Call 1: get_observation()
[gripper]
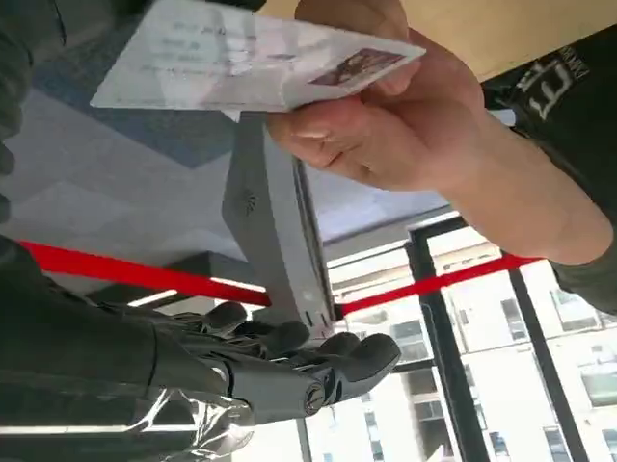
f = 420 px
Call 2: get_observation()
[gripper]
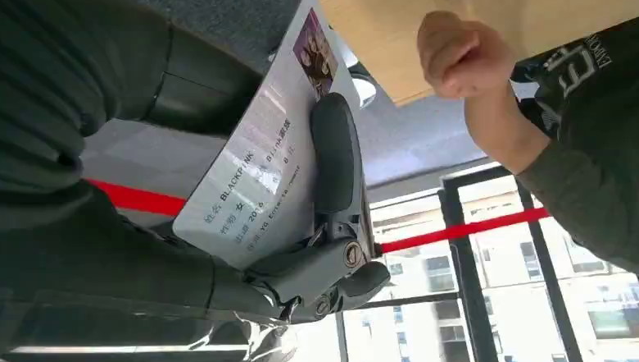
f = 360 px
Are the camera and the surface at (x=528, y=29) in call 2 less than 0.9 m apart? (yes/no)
Yes.

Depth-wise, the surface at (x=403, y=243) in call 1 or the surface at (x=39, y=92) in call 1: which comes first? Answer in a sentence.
The nearer to the camera, of the surface at (x=403, y=243) in call 1 and the surface at (x=39, y=92) in call 1, is the surface at (x=39, y=92) in call 1.

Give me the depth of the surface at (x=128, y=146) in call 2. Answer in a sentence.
The surface at (x=128, y=146) in call 2 sits 2.27 m from the camera.

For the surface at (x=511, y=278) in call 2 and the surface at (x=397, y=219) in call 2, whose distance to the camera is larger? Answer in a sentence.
As for the surface at (x=511, y=278) in call 2 and the surface at (x=397, y=219) in call 2, the farther away is the surface at (x=397, y=219) in call 2.

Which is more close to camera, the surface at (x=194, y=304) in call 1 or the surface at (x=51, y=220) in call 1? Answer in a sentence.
Of the surface at (x=194, y=304) in call 1 and the surface at (x=51, y=220) in call 1, the one in front from the camera's view is the surface at (x=51, y=220) in call 1.

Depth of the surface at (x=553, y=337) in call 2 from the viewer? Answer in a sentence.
Seen from the camera, the surface at (x=553, y=337) in call 2 lies at a depth of 2.65 m.

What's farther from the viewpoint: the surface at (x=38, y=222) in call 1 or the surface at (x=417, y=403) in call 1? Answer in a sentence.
Looking at the surface at (x=38, y=222) in call 1 and the surface at (x=417, y=403) in call 1, the one further back is the surface at (x=417, y=403) in call 1.

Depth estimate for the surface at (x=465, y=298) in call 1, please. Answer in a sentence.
The distance between the camera and the surface at (x=465, y=298) in call 1 comes out to 3.19 m.

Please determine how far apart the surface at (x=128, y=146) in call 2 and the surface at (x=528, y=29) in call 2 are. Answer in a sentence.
The direct distance between the surface at (x=128, y=146) in call 2 and the surface at (x=528, y=29) in call 2 works out to 2.34 m.

